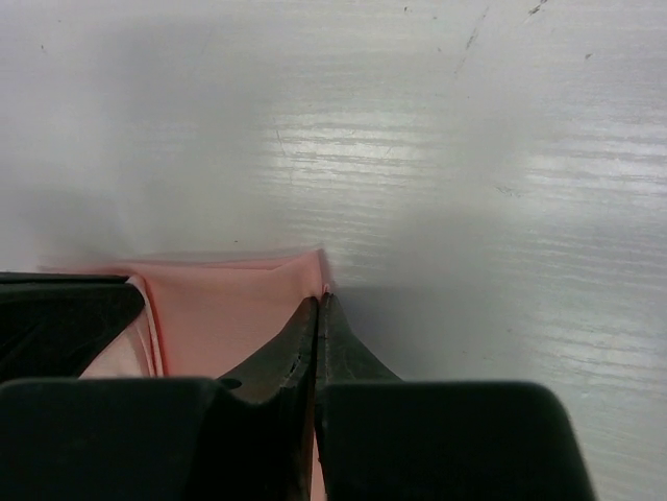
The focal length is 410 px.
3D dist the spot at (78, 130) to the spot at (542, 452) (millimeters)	196
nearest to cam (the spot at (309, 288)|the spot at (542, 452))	spot at (542, 452)
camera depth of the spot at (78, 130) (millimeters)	169
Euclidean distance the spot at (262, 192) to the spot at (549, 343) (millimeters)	110
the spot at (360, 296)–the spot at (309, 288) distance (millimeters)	19
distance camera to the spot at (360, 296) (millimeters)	148
